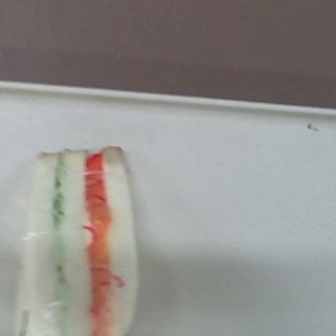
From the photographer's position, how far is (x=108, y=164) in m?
0.31

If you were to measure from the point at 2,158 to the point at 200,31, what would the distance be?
129 millimetres

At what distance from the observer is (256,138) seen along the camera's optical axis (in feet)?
1.11

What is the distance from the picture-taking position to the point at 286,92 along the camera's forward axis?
342 mm

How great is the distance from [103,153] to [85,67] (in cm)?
4.9

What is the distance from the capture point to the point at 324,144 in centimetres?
34.6

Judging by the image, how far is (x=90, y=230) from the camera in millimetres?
286

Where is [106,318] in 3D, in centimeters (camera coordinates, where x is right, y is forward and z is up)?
(-3.0, 28.3, -7.4)

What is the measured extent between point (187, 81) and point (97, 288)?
0.12 meters

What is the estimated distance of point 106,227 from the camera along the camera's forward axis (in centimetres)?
29.0

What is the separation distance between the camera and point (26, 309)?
0.933 ft

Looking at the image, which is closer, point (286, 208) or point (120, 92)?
point (120, 92)

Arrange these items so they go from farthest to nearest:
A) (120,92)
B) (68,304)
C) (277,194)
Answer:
(277,194), (120,92), (68,304)

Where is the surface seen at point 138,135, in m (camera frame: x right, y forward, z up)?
(-0.017, 0.324, 0.017)

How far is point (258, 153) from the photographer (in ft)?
1.11

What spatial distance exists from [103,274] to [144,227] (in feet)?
0.16

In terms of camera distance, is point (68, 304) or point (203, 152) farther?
point (203, 152)
